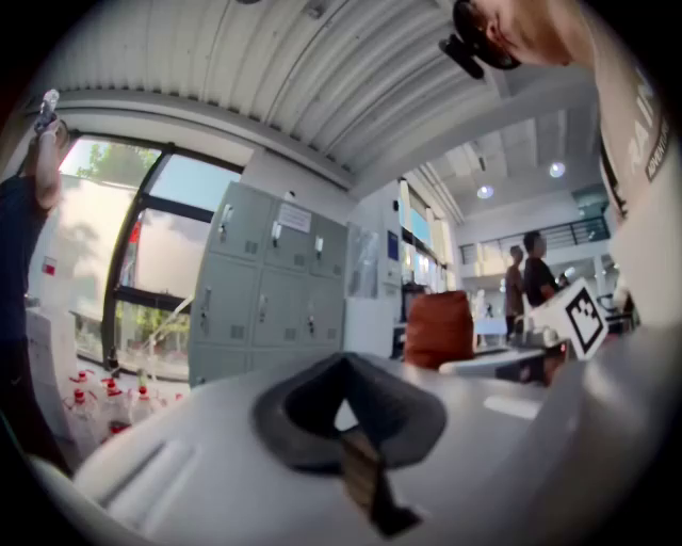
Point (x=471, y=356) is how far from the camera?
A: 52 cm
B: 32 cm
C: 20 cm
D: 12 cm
D: 12 cm
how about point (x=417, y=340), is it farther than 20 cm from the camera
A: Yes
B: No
B: No
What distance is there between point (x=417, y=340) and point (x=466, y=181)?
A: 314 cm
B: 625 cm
B: 625 cm
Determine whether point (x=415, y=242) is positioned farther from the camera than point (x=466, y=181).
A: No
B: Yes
A: No
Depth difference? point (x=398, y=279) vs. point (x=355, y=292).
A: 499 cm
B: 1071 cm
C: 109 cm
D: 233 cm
C: 109 cm
